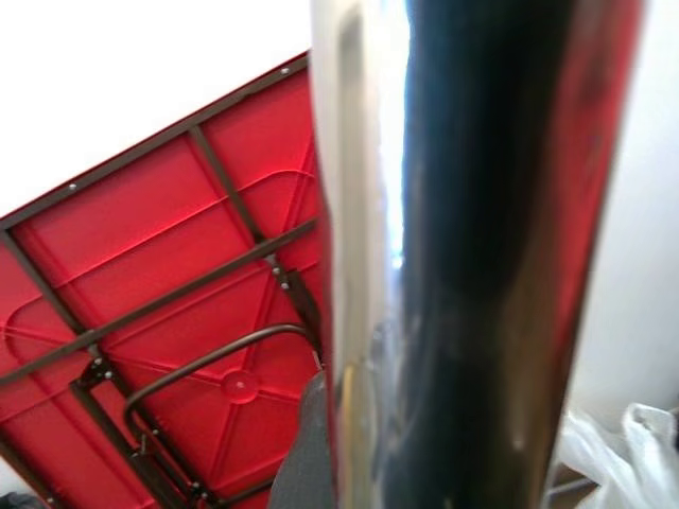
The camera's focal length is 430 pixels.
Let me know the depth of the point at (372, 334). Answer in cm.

14.3 cm

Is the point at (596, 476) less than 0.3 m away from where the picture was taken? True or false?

false

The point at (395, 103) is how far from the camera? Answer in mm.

119 mm

